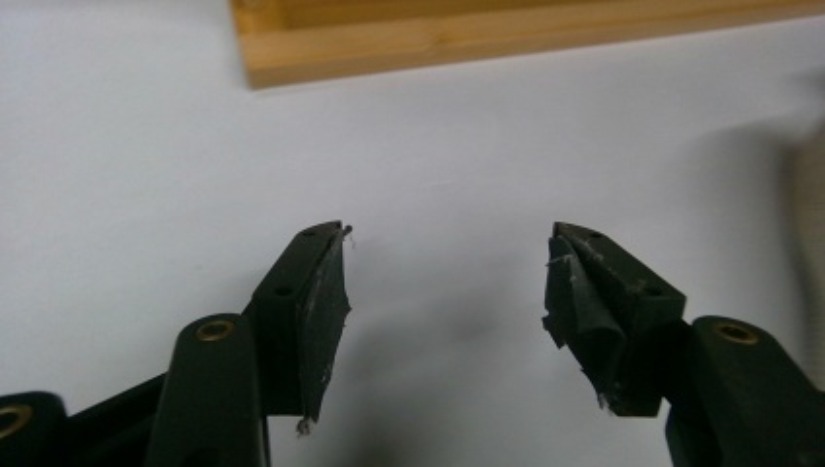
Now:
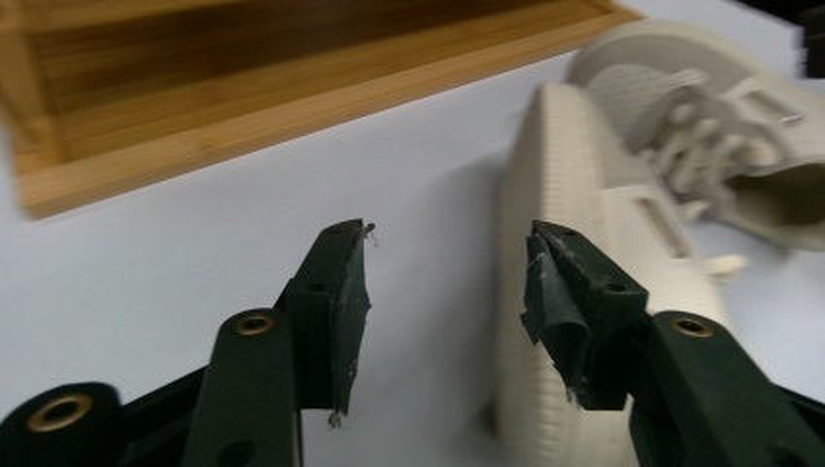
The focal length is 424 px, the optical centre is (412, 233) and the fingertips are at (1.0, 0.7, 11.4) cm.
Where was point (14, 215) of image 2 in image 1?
[231, 79]
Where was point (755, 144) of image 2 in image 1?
out of view
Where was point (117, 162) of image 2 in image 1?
[341, 39]
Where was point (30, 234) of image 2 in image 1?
[246, 106]
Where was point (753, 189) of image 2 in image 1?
out of view
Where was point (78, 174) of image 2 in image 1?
[299, 45]
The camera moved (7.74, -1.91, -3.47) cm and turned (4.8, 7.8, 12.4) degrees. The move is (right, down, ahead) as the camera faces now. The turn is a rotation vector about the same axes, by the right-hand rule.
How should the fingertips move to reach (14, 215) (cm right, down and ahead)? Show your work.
Match in image 1: (231, 79)
Lens distortion: small
Corrected for the turn = (231, 79) rotated by (-4.8, -7.8, -12.4) degrees = (136, 158)
Disparity in x = 136 - 14 = 122 px
Pixels from centre = 136 - 412 = -276 px
Depth = (focal length × move right - pixels from centre × move ahead) / disparity = (424 × 7.74 - (-276) × (-3.47)) / 122 = (3281.76 - 957.72) / 122 = 2324.04 / 122 = 19.0 cm
Right of the camera ≈ -18.0 cm
Down from the camera ≈ -0.9 cm
From the fingertips = (right, down, depth) - fingertips = (-18.0, -0.9, 19.0) - (1.0, 0.7, 11.4) = (-19.0, -1.6, 7.6) cm
Would the fingertips close on that exact spot? no
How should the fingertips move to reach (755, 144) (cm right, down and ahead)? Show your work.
Match in image 1: out of view, so can't triangulate
Depth ≈ 19.8 cm
Right of the camera ≈ 16.2 cm
Down from the camera ≈ -4.2 cm
From the fingertips = (right, down, depth) - fingertips = (16.2, -4.2, 19.8) - (1.0, 0.7, 11.4) = (15.2, -4.9, 8.4) cm
Would the fingertips close on that exact spot? no
